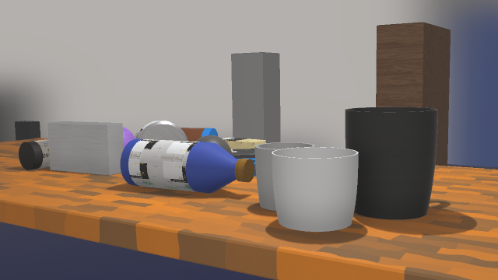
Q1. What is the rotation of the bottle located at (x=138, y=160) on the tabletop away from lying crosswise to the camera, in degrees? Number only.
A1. 29

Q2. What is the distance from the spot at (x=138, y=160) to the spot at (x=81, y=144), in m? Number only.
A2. 0.202

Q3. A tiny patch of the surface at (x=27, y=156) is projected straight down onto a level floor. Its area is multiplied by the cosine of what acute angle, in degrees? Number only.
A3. 90

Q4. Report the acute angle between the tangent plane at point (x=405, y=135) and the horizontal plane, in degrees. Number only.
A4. 89

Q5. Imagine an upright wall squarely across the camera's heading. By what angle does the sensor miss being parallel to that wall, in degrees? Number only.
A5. 6

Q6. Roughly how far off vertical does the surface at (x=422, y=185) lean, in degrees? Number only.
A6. 6

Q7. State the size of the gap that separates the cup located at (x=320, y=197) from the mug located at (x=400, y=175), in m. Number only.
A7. 0.006

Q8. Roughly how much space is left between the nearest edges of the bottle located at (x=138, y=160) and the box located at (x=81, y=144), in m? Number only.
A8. 0.095

